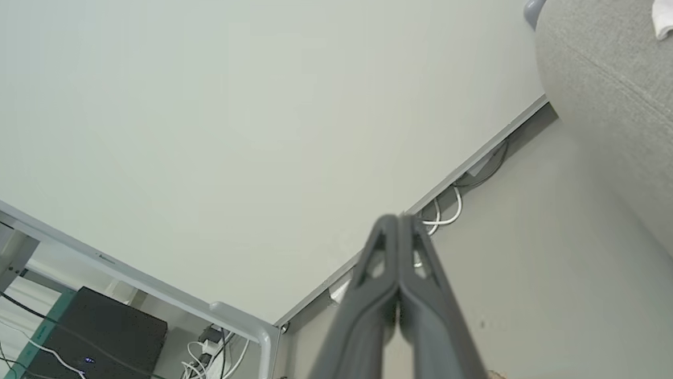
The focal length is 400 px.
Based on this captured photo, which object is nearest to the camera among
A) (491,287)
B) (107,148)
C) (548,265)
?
(548,265)

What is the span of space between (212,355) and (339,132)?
3.429ft

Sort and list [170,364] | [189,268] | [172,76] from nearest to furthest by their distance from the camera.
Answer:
[172,76], [189,268], [170,364]

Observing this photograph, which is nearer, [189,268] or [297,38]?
[297,38]

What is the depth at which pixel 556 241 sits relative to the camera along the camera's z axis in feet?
1.931

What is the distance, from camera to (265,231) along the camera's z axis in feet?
2.900

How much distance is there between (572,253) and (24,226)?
41.10 inches

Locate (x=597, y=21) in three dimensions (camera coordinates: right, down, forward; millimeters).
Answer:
(205, -135, 284)

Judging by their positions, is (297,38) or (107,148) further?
(107,148)

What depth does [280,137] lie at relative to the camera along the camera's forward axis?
0.761 meters

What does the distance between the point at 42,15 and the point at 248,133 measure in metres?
0.341

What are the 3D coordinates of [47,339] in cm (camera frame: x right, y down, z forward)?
(-117.1, 61.3, 172.8)

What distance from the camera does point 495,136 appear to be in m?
0.753

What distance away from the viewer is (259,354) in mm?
1204

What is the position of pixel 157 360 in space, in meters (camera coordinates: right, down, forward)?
(-0.887, 0.852, 2.055)

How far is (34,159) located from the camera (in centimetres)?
79.3

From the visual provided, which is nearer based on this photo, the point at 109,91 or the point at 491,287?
the point at 491,287

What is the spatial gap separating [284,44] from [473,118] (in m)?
0.365

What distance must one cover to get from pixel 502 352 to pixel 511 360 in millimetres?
21

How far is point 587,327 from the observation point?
472 millimetres

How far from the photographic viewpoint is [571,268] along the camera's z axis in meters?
0.541

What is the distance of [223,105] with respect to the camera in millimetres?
731

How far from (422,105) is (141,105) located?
0.489 meters
